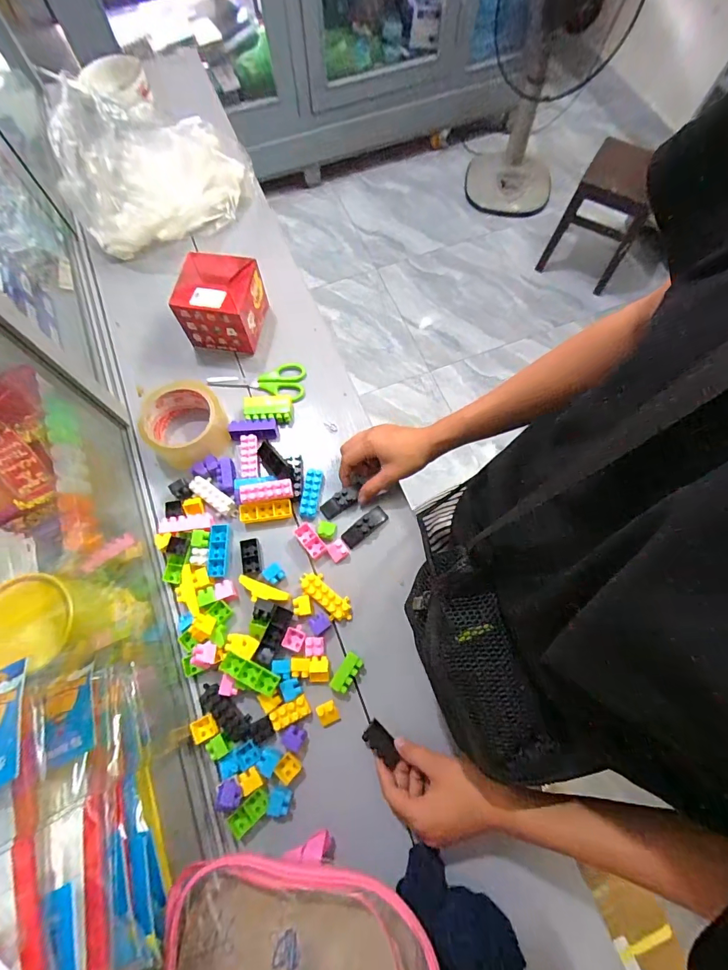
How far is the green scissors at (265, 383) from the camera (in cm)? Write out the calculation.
Edge pixels: (207, 378), (303, 398)
Actual size across the view ≈ 13.2 cm
Size in pixels = √((303 − 207)² + (398 − 378)²) = 98 px
Focal length ≈ 420 px
Distance from the camera = focal length × actual size ÷ size in pixels = 420 × 13.2 ÷ 98 = 56.6 cm
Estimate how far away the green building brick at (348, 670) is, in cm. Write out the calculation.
Edge pixels: (358, 656), (334, 692)
Actual size across the view ≈ 4.6 cm
Size in pixels = √((358 − 334)² + (692 − 656)²) = 43 px
Distance from the camera = focal length × actual size ÷ size in pixels = 420 × 4.6 ÷ 43 = 44.9 cm
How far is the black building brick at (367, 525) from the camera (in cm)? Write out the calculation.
Edge pixels: (344, 544), (383, 511)
Actual size across the view ≈ 6.0 cm
Size in pixels = √((383 − 344)² + (544 − 511)²) = 51 px
Distance from the camera = focal length × actual size ÷ size in pixels = 420 × 6.0 ÷ 51 = 49.4 cm
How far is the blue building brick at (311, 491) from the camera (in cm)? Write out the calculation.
Edge pixels: (316, 469), (306, 520)
Actual size across the view ≈ 6.3 cm
Size in pixels = √((316 − 306)² + (520 − 469)²) = 52 px
Distance from the camera = focal length × actual size ÷ size in pixels = 420 × 6.3 ÷ 52 = 50.9 cm
